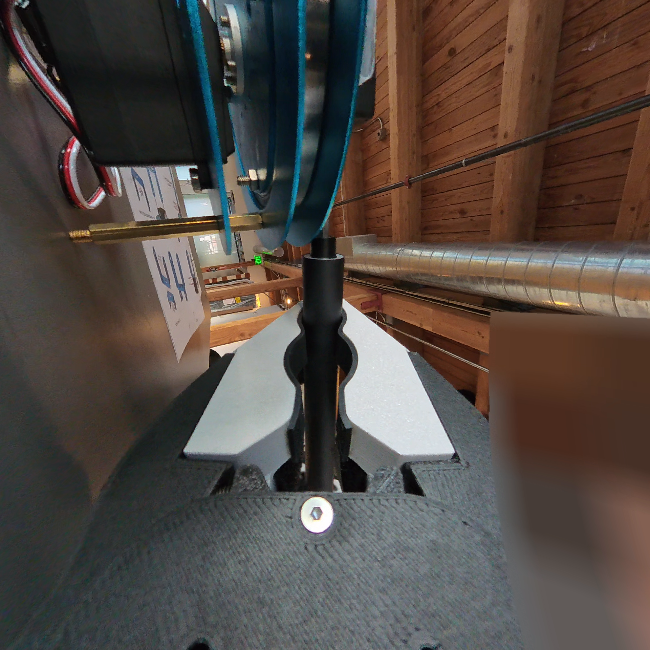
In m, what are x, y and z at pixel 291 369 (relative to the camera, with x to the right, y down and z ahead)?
(-0.012, 0.016, 0.099)

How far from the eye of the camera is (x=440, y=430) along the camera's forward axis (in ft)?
0.226

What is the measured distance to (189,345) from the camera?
10.09 inches

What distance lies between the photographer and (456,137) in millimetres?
2446

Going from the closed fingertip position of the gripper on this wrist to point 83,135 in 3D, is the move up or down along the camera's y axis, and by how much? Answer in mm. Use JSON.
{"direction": "up", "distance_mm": 35}

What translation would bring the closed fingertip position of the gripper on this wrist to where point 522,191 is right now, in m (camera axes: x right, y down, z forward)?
(1.366, -0.909, 1.732)

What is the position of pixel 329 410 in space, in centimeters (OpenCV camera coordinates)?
(0.2, 4.2, 13.2)

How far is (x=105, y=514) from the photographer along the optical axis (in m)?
0.054

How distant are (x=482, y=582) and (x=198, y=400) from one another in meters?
0.072

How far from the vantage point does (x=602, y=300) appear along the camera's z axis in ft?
3.948

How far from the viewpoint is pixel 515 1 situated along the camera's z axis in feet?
5.215

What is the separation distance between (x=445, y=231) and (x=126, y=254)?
3.107m

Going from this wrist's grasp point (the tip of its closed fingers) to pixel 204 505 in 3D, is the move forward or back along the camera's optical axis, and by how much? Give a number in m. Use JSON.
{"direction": "back", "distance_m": 0.101}

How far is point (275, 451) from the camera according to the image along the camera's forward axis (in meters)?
0.070

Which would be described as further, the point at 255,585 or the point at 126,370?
the point at 126,370

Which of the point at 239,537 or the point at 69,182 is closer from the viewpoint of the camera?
the point at 239,537

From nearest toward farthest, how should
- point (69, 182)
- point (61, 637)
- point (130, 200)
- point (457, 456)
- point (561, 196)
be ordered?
1. point (61, 637)
2. point (457, 456)
3. point (69, 182)
4. point (130, 200)
5. point (561, 196)

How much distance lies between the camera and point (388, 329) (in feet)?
10.948

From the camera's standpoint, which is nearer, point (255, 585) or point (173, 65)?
point (255, 585)

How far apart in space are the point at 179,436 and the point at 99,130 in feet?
0.270

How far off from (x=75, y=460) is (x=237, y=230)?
9.3 cm

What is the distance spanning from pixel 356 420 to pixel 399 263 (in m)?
2.566

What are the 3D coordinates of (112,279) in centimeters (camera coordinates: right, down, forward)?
(-9.1, -2.0, 11.7)

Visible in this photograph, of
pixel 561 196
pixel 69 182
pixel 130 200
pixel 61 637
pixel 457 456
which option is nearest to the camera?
pixel 61 637

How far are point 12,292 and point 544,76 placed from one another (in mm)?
2675

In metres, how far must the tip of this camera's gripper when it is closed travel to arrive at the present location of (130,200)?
0.142

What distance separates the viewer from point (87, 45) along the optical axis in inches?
2.47
